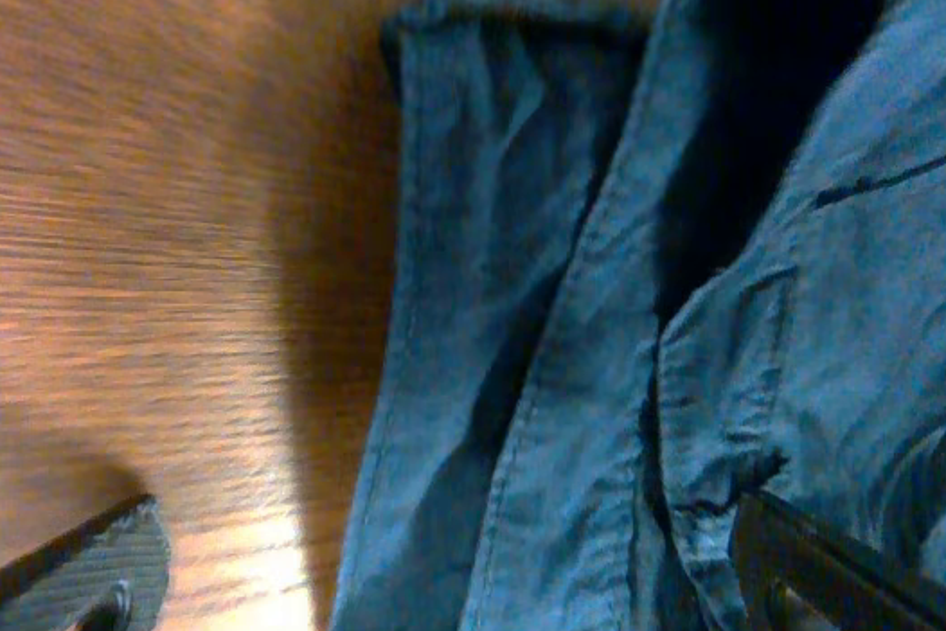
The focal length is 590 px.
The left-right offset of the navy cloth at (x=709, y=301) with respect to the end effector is 6.0cm to the right.
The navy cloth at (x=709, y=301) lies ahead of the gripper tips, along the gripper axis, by 5.3cm.
